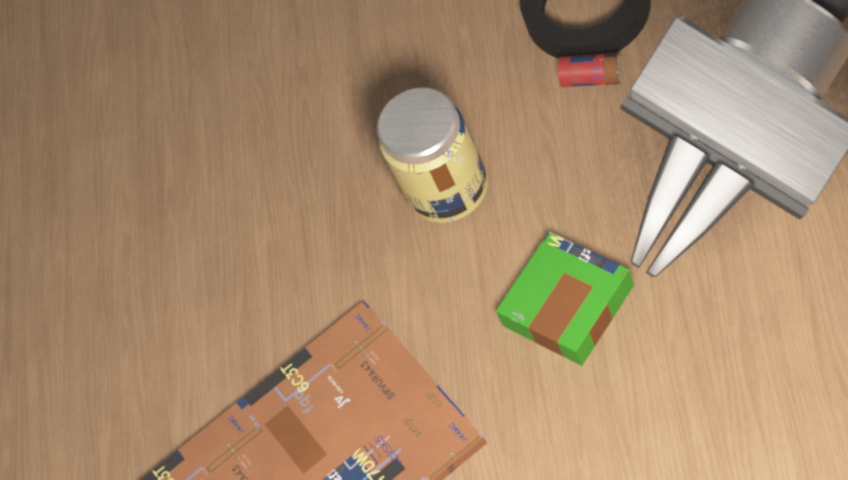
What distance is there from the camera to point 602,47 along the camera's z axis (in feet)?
4.979

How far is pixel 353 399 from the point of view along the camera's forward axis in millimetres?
1421

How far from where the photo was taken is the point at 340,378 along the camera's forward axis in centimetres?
143.2

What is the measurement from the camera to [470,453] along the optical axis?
138.2 cm

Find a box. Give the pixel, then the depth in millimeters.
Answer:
(565, 298), 1398 millimeters

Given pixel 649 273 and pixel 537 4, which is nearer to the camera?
pixel 649 273

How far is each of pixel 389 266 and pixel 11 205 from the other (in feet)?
1.213

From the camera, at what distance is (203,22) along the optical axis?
1.660 meters

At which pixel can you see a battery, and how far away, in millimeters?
[589, 70], 1500 millimeters

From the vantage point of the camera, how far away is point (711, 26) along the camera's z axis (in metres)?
1.518

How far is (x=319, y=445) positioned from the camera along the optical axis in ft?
4.622

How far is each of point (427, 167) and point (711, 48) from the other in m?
0.368

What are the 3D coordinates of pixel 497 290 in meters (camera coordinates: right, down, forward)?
(0.059, 0.041, 1.450)

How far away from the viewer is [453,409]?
4.575ft

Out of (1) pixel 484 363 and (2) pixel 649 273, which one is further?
(1) pixel 484 363

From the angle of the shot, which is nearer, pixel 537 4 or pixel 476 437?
pixel 476 437

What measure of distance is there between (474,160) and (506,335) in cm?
14.4

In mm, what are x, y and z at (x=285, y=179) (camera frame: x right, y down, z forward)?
(-120, -52, 1554)

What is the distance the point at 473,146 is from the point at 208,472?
0.335 meters
